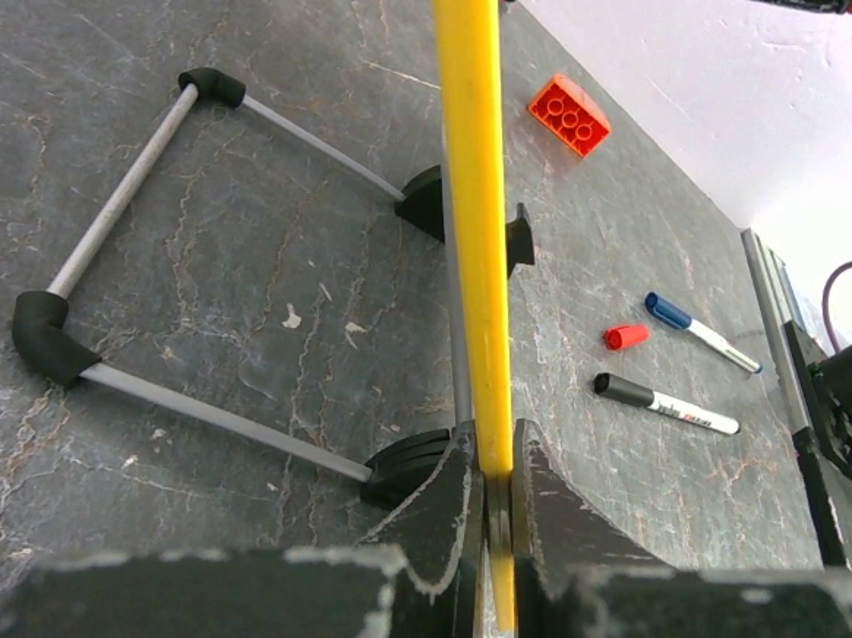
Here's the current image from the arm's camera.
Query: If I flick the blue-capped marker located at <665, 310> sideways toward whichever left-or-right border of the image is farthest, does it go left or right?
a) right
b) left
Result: b
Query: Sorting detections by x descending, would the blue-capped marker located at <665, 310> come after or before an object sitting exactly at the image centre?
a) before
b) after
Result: a
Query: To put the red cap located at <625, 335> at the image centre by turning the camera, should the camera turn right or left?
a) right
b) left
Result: a
